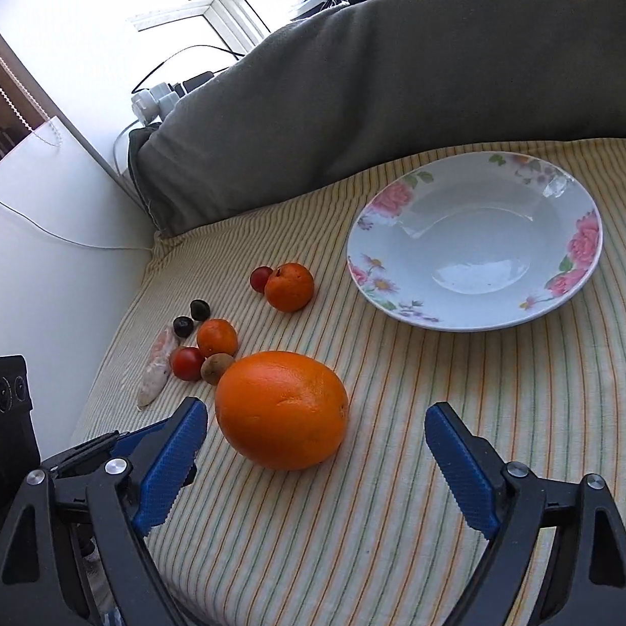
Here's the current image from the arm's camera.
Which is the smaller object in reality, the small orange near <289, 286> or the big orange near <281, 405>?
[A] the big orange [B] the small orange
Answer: B
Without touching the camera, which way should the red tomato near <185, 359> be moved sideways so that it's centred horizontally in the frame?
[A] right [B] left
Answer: A
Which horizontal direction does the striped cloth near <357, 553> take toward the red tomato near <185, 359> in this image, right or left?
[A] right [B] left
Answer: B
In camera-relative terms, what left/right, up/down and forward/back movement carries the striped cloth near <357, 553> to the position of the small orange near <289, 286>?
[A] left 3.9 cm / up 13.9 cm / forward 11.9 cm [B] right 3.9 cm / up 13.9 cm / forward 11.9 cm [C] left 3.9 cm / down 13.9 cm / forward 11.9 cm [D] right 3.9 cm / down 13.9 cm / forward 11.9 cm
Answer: A
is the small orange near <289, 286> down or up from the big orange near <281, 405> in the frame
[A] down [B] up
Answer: B
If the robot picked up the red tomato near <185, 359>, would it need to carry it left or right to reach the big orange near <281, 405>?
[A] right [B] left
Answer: A
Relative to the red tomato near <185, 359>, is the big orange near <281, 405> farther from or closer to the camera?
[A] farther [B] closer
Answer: B
